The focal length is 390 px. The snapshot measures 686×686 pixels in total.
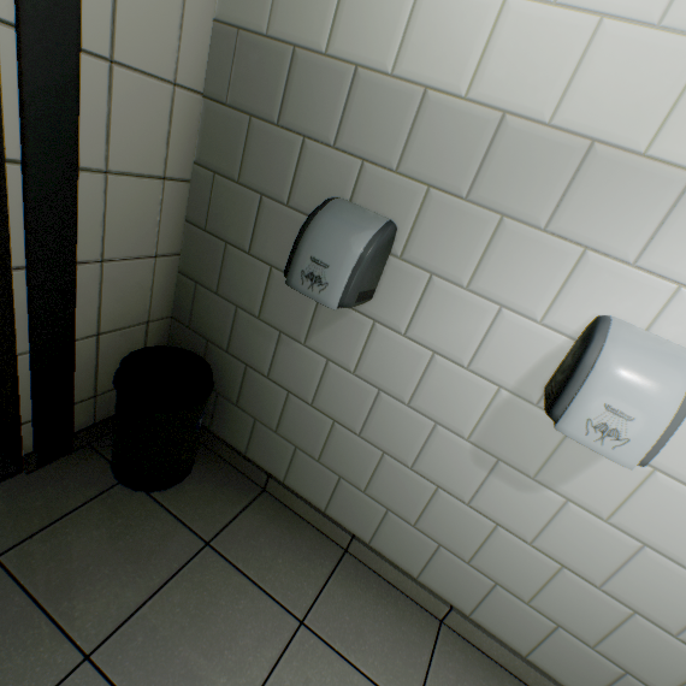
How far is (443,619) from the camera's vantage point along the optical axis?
5.47 feet

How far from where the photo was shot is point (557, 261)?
113 cm

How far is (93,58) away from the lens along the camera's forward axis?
117 cm

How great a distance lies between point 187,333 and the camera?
195cm

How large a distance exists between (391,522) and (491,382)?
807 mm

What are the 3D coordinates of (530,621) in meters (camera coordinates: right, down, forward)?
(0.74, 1.10, 1.50)

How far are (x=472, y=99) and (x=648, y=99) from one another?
43 centimetres

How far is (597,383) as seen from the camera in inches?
38.8

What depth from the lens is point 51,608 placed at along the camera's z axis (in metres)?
1.31

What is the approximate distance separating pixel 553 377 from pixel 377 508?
951 mm

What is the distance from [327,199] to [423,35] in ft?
1.78

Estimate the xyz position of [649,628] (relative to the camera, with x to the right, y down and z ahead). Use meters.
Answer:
(1.05, 0.98, 1.29)

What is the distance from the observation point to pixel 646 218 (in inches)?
39.5

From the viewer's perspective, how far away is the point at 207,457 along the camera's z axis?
80.4 inches

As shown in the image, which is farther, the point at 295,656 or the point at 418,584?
the point at 418,584

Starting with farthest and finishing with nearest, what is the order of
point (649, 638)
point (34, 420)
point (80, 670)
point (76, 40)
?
point (34, 420), point (649, 638), point (80, 670), point (76, 40)

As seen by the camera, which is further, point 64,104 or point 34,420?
point 34,420

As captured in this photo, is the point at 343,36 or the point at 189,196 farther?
the point at 189,196

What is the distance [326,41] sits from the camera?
126 centimetres

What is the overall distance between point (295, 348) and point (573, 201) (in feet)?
3.68

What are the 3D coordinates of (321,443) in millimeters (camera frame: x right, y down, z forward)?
(-94, 455, 1741)

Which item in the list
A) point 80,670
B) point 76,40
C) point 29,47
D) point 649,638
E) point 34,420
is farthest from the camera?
point 34,420

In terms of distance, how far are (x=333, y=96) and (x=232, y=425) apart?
1.52m
